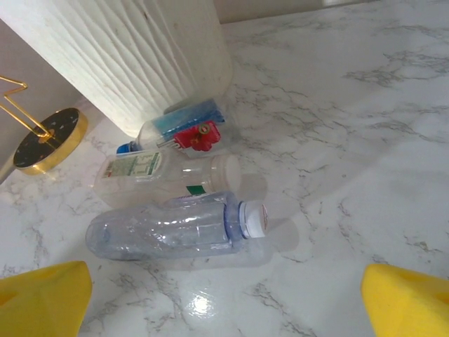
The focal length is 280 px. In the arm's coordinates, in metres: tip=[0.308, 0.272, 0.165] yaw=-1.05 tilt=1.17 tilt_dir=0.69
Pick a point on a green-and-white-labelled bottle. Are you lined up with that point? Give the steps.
Green-and-white-labelled bottle: pixel (161, 172)
Where the gripper would land, going straight down: below the picture
Error right in the picture ≈ -0.108 m
Error up in the picture ≈ 0.148 m
Picture right, in the arm's axes = (cos(yaw), sin(yaw)) = (cos(-1.05), sin(-1.05)) = (0.498, -0.867)
Picture up, in the arm's axes = (-sin(yaw), cos(yaw)) = (0.867, 0.498)
Move = error right × picture right + error up × picture up = -0.108 × (0.498, -0.867) + 0.148 × (0.867, 0.498) = (0.075, 0.167) m
New position = tip + move = (0.308, 0.272) + (0.075, 0.167) = (0.383, 0.439) m
Distance to move = √(0.075² + 0.167²) = 0.183 m
Lined up (within 0.02 m)? 0.183 ≥ 0.02, so no
